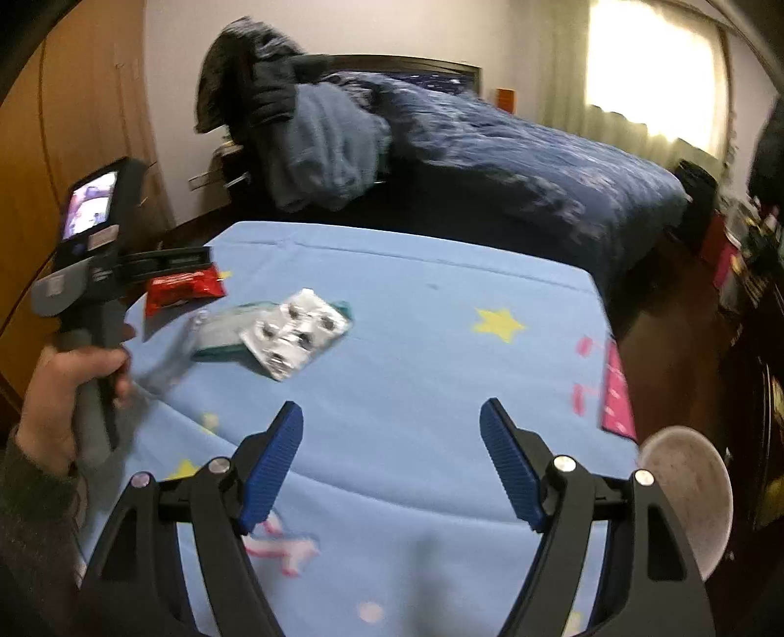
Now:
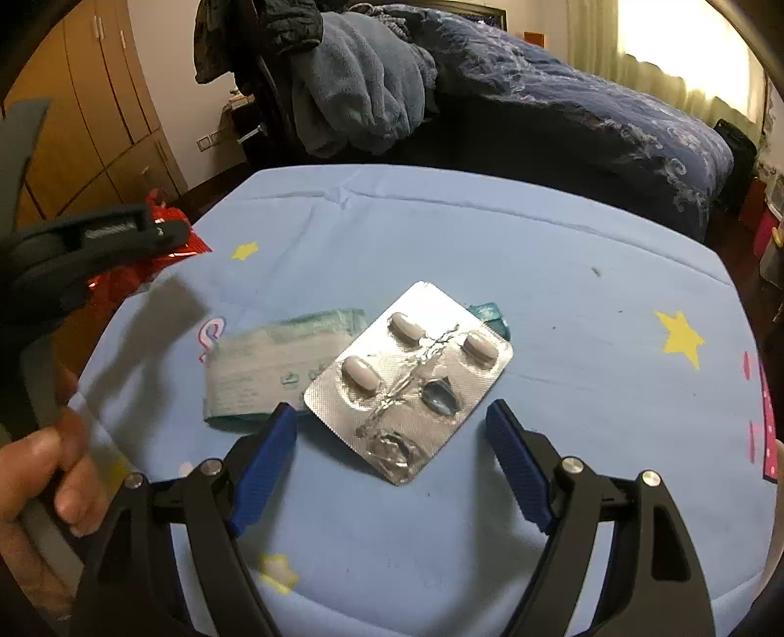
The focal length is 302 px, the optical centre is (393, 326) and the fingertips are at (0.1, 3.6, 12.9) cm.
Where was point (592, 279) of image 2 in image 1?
[429, 291]
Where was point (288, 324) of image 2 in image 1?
[241, 307]
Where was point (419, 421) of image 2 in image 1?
[292, 350]
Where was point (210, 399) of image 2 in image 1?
[197, 343]
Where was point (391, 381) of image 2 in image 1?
[282, 331]
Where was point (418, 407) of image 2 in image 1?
[293, 343]
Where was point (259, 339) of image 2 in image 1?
[227, 314]
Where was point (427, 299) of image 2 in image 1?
[307, 296]
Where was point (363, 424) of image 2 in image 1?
[265, 349]
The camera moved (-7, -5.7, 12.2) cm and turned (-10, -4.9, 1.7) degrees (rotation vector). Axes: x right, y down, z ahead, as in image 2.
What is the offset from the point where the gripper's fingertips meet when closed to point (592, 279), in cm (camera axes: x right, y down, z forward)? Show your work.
Match in image 1: (429, 291)
Lens distortion: too large to triangulate
Estimated depth ≈ 16.2 cm
Right of the camera ≈ 12.8 cm
Down from the camera ≈ -3.0 cm
Offset = (right, down, depth) - fingertips = (12.8, -3.0, 16.2) - (0.1, 3.6, 12.9) = (12.7, -6.6, 3.3) cm
If I closed now, would that point be between the fingertips? no
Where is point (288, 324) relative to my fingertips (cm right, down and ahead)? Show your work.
Match in image 1: (241, 307)
Lens distortion: small
With the camera's turn undone = (241, 307) rotated by (10, 4.9, -1.7) degrees = (268, 259)
Parallax in y = 259 - 324 = -65 px
Pixels from centre = 259 - 326 = -67 px
Depth = (focal length * move down - pixels from centre * move ahead) / parallax = (302 * (-5.7) - (-67) * 12.2) / (-65) = (-1721.4 - (-817.4)) / (-65) = -904 / (-65) = 13.9 cm
Right of the camera ≈ -5.0 cm
Down from the camera ≈ -0.1 cm
Offset = (right, down, depth) - fingertips = (-5.0, -0.1, 13.9) - (0.1, 3.6, 12.9) = (-5.1, -3.7, 1.0) cm
If I closed now, would that point be between the fingertips? no
